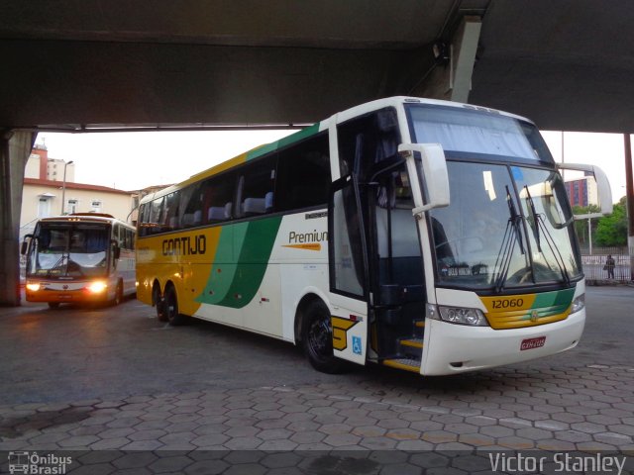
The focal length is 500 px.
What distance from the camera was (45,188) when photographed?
55.5m

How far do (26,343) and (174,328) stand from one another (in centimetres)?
304

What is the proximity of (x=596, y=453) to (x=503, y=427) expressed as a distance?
2.69 feet

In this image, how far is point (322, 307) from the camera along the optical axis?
6734 millimetres

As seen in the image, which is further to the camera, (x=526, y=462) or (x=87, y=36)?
(x=87, y=36)

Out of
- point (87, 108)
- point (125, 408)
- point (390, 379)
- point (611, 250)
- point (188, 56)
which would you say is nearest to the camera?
point (125, 408)

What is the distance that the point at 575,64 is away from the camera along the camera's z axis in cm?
1300

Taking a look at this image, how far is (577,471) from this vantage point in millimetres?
3568

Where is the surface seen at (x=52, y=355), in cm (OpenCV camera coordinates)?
(-441, 197, 834)

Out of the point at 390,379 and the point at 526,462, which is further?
the point at 390,379

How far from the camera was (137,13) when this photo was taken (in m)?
10.0

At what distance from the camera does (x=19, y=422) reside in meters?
4.97

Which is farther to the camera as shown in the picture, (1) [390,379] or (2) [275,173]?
(2) [275,173]

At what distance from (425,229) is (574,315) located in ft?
7.03

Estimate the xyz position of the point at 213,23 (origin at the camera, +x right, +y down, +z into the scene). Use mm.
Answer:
(-2145, -4443, 10391)

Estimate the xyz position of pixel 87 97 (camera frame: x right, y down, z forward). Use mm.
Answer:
(-6644, -4061, 14531)

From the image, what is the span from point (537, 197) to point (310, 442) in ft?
12.2

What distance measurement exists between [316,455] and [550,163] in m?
4.43

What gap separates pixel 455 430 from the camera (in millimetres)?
4469

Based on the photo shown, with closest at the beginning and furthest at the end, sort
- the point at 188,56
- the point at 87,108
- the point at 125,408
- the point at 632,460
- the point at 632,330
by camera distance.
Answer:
1. the point at 632,460
2. the point at 125,408
3. the point at 632,330
4. the point at 188,56
5. the point at 87,108

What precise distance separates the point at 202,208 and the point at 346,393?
19.1 feet

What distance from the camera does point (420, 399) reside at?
5527 mm

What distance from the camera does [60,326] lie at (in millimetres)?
12344
